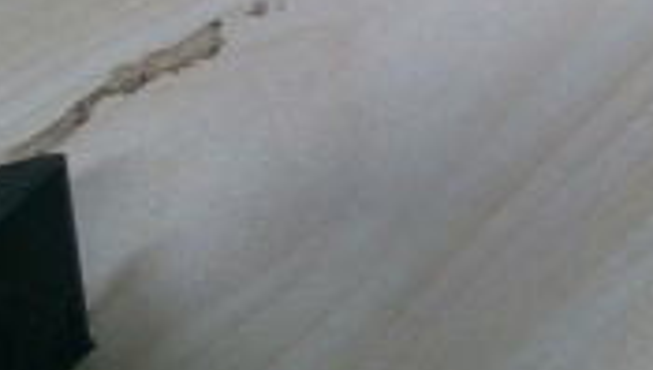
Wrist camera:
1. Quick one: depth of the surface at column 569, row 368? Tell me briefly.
That's 95 millimetres.
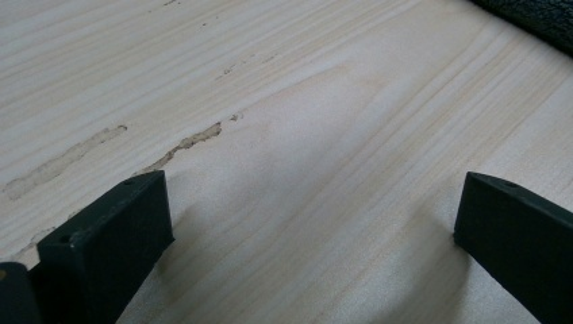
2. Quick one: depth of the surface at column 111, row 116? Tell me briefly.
That's 119 millimetres.
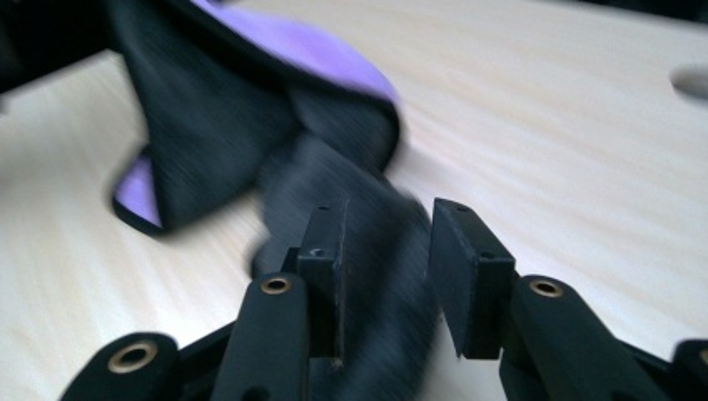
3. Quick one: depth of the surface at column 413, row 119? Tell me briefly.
That's 288 millimetres.
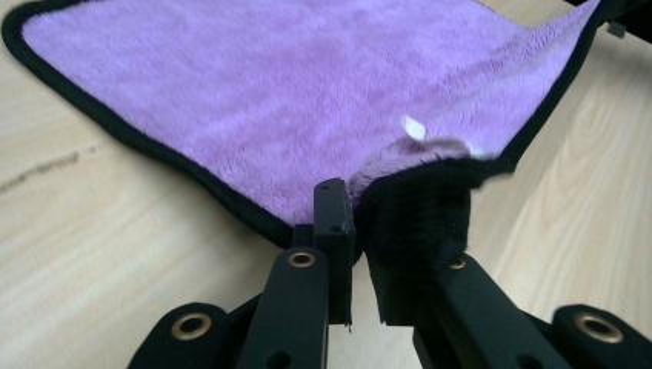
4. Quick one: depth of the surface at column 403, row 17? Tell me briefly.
That's 309 millimetres.
